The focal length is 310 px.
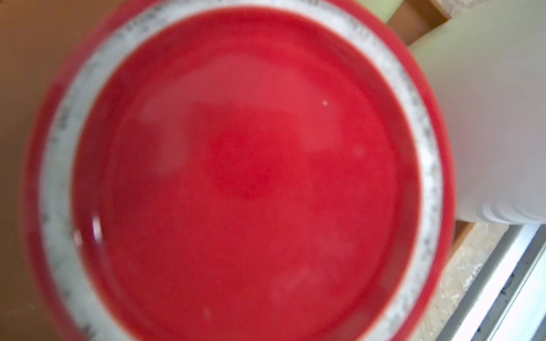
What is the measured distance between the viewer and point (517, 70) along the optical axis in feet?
0.250

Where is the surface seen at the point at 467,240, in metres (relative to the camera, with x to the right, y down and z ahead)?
(0.112, 0.037, 0.175)

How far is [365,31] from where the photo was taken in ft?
0.210

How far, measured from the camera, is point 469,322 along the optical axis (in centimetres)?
17.4

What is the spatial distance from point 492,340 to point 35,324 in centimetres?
23.2

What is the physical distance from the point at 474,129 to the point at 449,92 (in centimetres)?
1.4

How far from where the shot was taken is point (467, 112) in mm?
90

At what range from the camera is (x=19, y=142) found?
14.6 cm

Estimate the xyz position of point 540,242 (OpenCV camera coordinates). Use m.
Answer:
(0.161, 0.040, 0.182)

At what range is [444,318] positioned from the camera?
17.2 centimetres

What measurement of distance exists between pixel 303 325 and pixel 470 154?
0.072 m

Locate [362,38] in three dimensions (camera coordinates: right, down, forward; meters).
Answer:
(0.019, -0.027, 0.064)

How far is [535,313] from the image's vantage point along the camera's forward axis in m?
0.179

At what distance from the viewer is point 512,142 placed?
0.269 ft

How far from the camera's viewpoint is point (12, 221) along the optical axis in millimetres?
145
